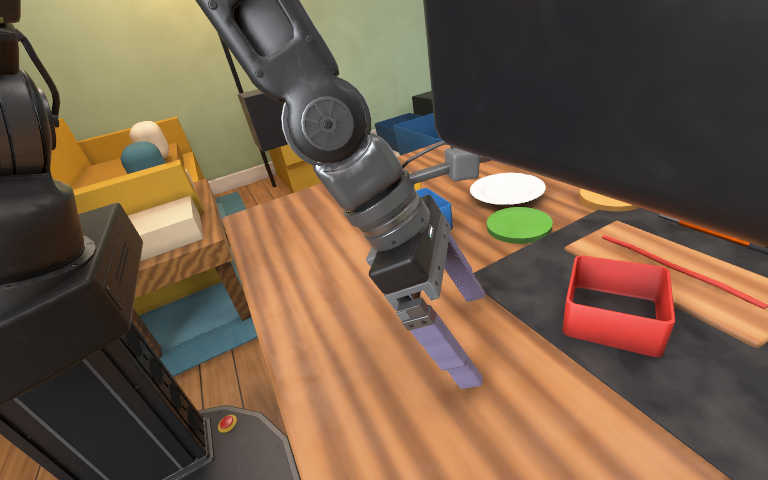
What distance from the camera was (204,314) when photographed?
1.717m

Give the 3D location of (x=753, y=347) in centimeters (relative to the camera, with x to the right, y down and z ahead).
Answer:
(35.1, 10.2, 34.5)

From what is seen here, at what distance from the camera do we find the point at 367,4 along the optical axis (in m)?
3.149

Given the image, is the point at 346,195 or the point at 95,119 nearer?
the point at 346,195

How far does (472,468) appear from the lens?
0.987ft

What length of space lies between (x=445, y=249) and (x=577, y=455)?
0.202 meters

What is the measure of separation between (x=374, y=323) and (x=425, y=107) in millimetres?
3295

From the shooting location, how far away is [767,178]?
0.307ft

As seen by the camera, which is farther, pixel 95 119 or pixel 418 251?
pixel 95 119

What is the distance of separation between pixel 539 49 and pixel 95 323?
47.8 centimetres

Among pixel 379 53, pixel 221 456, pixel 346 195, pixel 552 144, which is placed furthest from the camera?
pixel 379 53

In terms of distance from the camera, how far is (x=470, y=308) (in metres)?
0.456

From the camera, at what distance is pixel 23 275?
0.359m

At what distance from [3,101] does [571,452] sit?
574mm

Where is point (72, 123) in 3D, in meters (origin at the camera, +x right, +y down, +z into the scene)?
(-2.202, -0.824, 2.564)

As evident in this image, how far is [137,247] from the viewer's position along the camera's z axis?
0.575 m

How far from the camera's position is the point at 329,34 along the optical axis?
3105 millimetres

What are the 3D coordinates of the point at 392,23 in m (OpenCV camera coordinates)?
(0.078, -1.977, 3.312)

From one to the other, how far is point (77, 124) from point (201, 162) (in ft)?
2.675

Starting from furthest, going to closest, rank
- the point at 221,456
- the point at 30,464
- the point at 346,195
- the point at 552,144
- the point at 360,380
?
the point at 30,464, the point at 221,456, the point at 360,380, the point at 346,195, the point at 552,144

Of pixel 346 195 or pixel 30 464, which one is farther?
pixel 30 464

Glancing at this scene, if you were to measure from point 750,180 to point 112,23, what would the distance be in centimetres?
337.6

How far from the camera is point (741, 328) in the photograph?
1.171 feet
